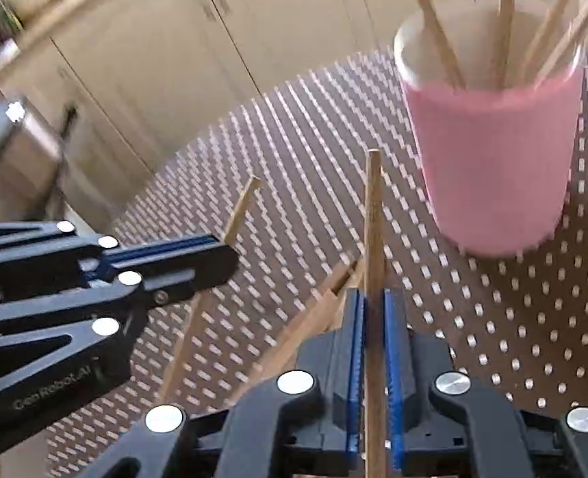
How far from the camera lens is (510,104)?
0.439 feet

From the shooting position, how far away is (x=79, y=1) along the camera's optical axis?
0.835m

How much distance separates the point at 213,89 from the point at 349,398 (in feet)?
3.916

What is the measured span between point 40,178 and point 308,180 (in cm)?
55.9

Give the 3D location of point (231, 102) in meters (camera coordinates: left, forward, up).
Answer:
(0.197, 1.215, 0.403)

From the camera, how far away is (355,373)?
9.3cm

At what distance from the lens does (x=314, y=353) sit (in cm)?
10.2

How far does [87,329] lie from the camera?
113 millimetres

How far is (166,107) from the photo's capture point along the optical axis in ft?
3.741

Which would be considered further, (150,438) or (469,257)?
(469,257)

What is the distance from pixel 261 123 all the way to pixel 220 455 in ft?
1.143

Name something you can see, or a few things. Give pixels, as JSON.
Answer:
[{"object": "pink cup", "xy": [497, 170]}]

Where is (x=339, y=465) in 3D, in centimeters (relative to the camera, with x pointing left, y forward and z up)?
(-0.7, 7.3, -4.4)

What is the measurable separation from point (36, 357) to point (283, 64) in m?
1.216

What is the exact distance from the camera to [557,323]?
0.621 ft

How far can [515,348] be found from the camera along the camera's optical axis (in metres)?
0.195

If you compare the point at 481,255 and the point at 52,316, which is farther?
the point at 481,255

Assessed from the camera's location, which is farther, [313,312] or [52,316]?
[313,312]
